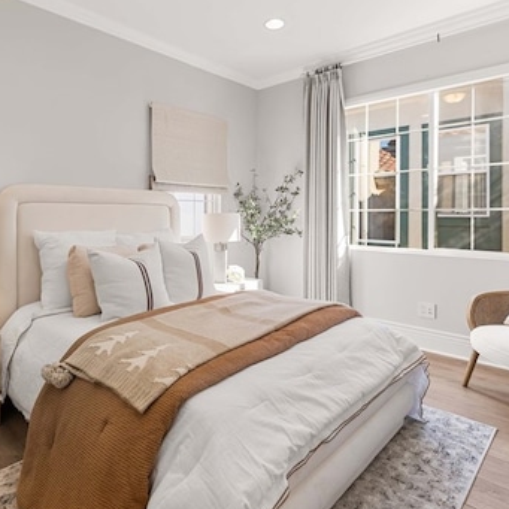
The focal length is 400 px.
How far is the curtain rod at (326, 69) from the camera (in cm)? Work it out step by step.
Edges: (304, 74), (343, 66)
Actual span ~ 39.0 cm
Span in pixels = sqrt((343 - 304)**2 + (74 - 66)**2) = 40 px
Depth = focal length * actual span / span in pixels = 400 * 39.0 / 40 = 390.0 cm
